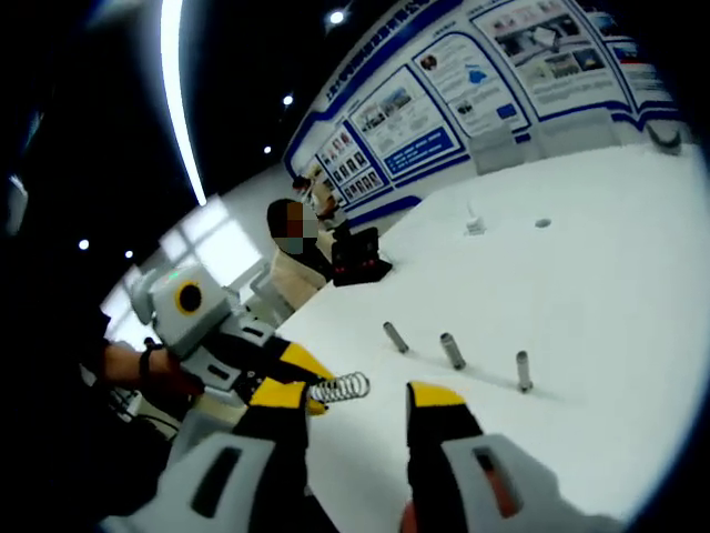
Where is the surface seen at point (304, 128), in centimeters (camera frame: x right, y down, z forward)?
(-89.1, -241.7, 321.0)

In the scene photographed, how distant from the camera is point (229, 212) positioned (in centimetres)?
395.9

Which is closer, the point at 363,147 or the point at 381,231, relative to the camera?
the point at 363,147

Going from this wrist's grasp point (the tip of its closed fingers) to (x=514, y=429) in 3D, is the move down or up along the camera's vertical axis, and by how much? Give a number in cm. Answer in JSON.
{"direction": "down", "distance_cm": 8.0}

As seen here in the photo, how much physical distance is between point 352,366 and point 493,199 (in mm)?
630

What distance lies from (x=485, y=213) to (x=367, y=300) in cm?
40.5

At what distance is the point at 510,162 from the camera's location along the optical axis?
1.36 m

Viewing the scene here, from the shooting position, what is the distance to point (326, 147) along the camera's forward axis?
3.19 metres

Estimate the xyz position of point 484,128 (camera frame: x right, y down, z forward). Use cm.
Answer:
(111.2, -130.4, 154.3)

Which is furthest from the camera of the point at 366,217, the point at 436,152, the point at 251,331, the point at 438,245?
the point at 366,217

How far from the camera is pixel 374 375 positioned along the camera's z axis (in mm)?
328

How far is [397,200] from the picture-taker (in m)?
3.00

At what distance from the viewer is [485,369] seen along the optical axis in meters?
0.23

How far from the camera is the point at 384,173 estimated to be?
2824mm

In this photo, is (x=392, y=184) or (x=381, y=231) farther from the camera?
(x=381, y=231)

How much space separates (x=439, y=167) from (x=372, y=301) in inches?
87.75

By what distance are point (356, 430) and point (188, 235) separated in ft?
15.50

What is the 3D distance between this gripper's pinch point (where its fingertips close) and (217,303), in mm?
146

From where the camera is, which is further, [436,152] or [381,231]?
[381,231]

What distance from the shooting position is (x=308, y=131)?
3.20 m

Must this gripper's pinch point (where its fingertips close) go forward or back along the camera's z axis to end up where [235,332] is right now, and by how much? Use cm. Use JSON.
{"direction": "forward", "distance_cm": 5.5}

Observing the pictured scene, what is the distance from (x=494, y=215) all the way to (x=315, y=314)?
0.57 m

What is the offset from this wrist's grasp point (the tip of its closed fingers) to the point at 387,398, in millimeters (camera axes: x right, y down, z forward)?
(34, 100, 151)

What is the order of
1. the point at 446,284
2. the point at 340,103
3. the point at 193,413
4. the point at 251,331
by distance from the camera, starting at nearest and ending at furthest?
the point at 251,331
the point at 193,413
the point at 446,284
the point at 340,103

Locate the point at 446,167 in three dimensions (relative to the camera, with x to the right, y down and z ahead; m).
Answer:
(0.923, -1.139, 2.144)

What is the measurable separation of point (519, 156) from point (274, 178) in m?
4.50

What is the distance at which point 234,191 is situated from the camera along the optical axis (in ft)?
13.18
